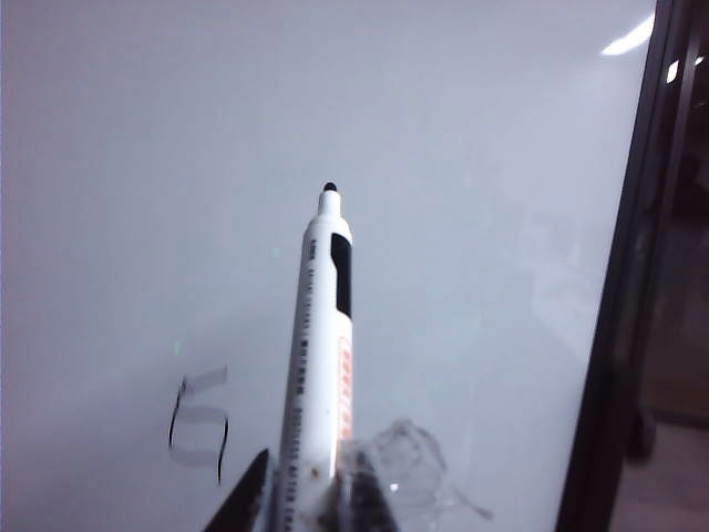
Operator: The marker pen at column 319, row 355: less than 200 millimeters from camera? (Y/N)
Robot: Y
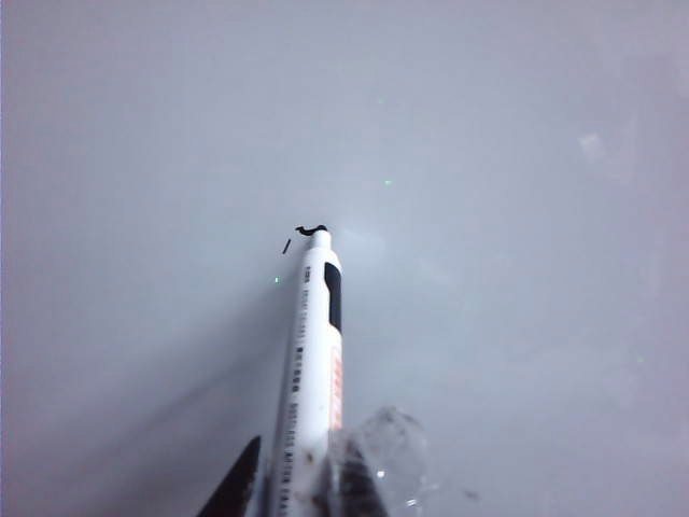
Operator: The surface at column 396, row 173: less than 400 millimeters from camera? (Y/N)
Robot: Y
